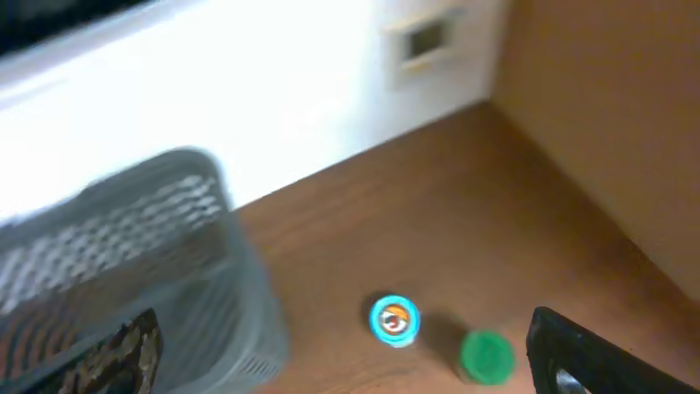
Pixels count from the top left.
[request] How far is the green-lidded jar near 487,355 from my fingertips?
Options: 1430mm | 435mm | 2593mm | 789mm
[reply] 435mm
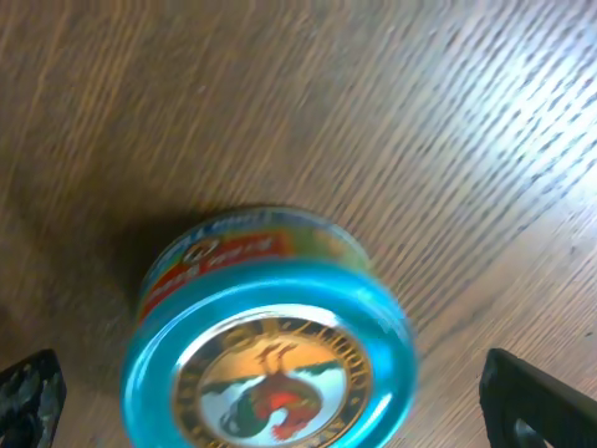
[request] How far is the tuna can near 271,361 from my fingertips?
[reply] 3mm
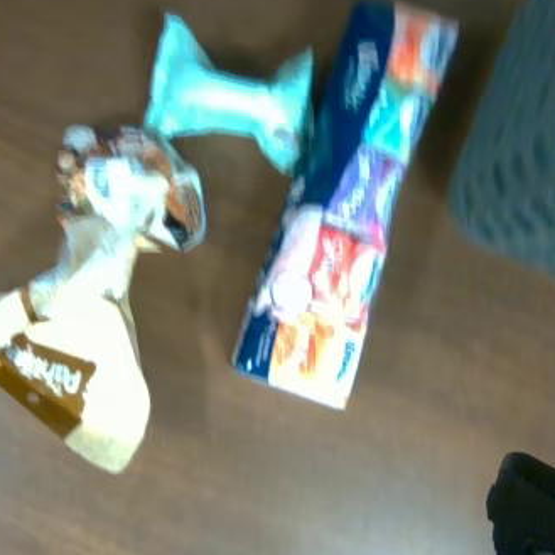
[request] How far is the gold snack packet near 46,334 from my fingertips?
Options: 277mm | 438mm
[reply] 277mm
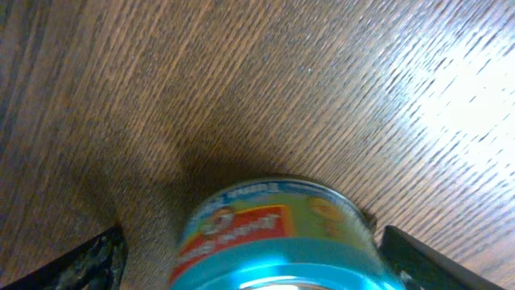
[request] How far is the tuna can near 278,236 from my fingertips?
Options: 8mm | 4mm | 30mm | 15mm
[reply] 30mm
